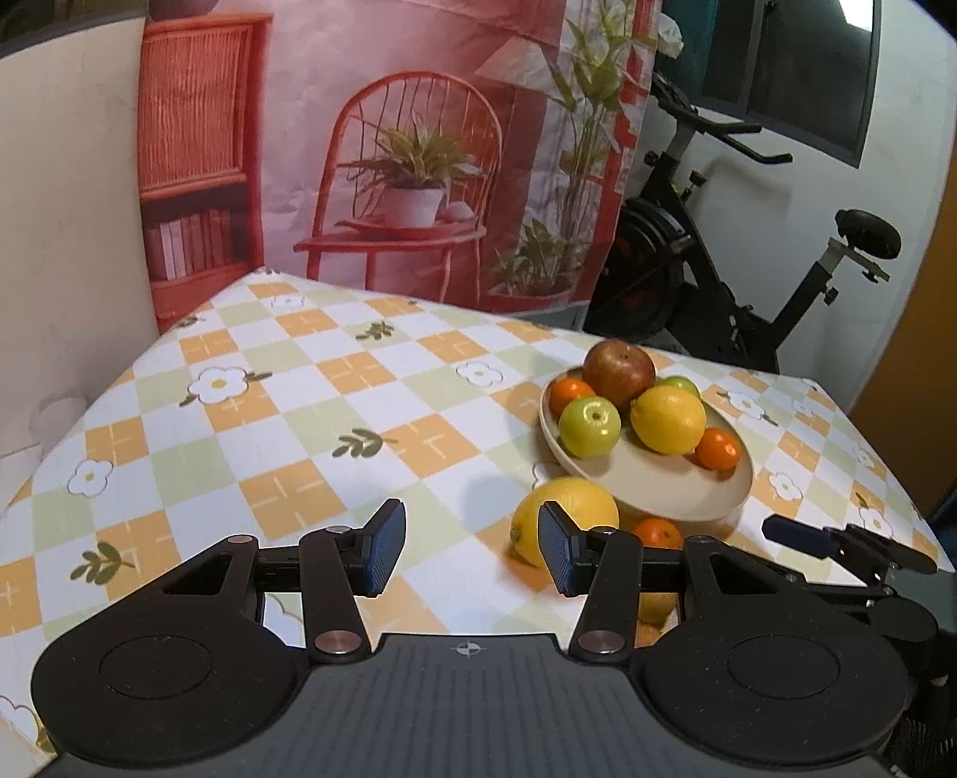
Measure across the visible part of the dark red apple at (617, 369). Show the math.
Actual size ≈ 5.7 cm
Edge pixels: (594, 345), (640, 393)
Apparent size = √((640 − 594)² + (393 − 345)²) = 66 px
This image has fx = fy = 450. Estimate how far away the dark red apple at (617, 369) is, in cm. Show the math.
Depth = focal length × actual size ÷ apparent size = 450 × 5.7 ÷ 66 = 38.9 cm
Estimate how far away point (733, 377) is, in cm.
52.4
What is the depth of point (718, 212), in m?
1.31
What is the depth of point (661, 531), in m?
0.26
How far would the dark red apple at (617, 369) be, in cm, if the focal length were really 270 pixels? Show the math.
Depth = focal length × actual size ÷ apparent size = 270 × 5.7 ÷ 66 = 23.3 cm
